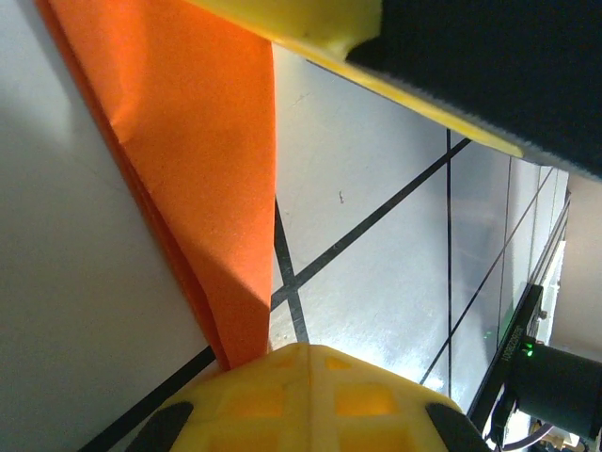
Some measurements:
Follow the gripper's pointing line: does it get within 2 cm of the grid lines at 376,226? No.
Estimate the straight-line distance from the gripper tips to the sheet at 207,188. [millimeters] 53 mm.
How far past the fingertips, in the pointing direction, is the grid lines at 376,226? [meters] 0.038 m.
